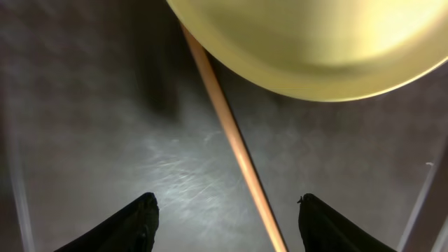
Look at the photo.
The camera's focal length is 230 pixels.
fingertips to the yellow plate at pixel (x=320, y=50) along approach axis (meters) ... 0.059
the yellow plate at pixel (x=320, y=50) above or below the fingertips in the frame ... above
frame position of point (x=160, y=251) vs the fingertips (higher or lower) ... lower
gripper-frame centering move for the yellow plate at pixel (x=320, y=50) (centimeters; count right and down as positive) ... 5.3, -5.5
